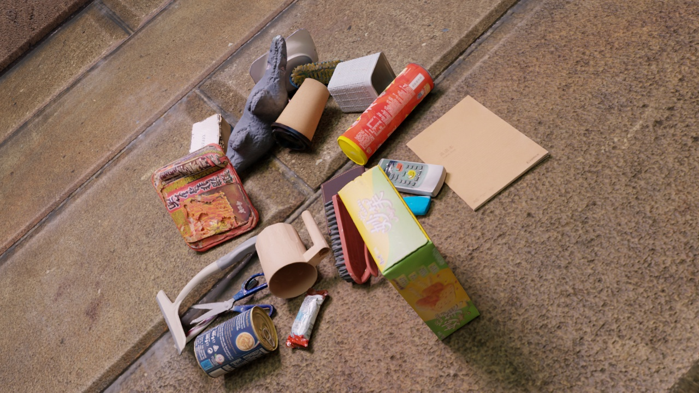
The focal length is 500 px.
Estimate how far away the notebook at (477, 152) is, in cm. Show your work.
Opposite edges: (441, 116), (510, 184)
Real size across the view: about 16.7 cm
Size in pixels = sqrt((510 - 441)^2 + (184 - 116)^2) = 97 px
Distance = focal length * real size / size in pixels = 500 * 16.7 / 97 = 86.1 cm
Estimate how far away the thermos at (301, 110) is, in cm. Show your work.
Opposite edges: (312, 78), (285, 147)
Real size across the view: about 15.4 cm
Size in pixels = sqrt((312 - 285)^2 + (147 - 78)^2) = 74 px
Distance = focal length * real size / size in pixels = 500 * 15.4 / 74 = 104.1 cm
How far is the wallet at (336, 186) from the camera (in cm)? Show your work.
Opposite edges: (364, 167), (324, 208)
Real size across the view: about 10.4 cm
Size in pixels = sqrt((364 - 324)^2 + (208 - 167)^2) = 57 px
Distance = focal length * real size / size in pixels = 500 * 10.4 / 57 = 91.2 cm
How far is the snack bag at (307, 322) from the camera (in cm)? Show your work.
Opposite edges: (317, 290), (295, 348)
Real size across the view: about 9.9 cm
Size in pixels = sqrt((317 - 295)^2 + (348 - 290)^2) = 62 px
Distance = focal length * real size / size in pixels = 500 * 9.9 / 62 = 79.8 cm
